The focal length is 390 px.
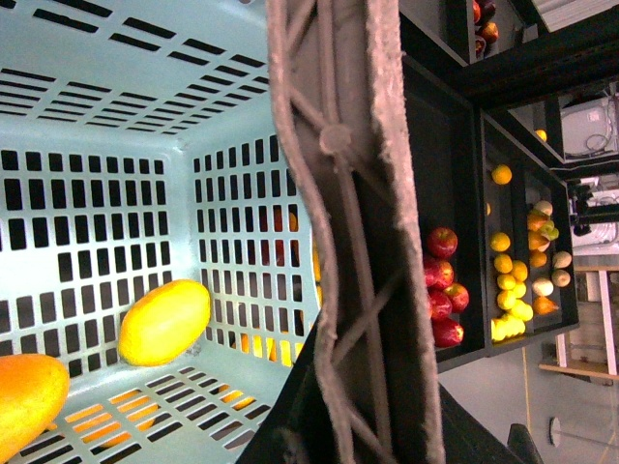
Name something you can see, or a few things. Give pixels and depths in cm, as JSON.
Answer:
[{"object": "basket", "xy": [86, 116], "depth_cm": 26.6}, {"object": "lemon", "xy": [163, 321], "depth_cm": 30.6}, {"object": "orange mango", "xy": [29, 401], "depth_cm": 22.9}]

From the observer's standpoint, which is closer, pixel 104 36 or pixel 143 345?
pixel 104 36

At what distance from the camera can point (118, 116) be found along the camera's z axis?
0.906ft

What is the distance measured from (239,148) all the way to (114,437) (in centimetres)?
22.1

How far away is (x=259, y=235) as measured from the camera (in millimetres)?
308

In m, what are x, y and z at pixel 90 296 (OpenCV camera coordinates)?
(-0.171, 0.046, 0.299)

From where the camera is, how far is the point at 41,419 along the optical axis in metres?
0.234

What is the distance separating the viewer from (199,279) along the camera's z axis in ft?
1.171

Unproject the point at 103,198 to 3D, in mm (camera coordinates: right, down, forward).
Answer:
(-163, -31, 304)

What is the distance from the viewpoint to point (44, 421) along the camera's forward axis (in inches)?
9.34

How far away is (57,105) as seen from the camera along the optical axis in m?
0.243

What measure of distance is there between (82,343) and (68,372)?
0.034 meters

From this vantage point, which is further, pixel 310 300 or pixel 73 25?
pixel 310 300

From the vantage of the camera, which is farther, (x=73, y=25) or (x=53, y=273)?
(x=53, y=273)

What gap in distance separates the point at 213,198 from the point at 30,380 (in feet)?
0.593

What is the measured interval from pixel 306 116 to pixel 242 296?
26.5 cm

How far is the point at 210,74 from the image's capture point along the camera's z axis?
8.90 inches

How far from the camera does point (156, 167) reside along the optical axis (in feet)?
1.100
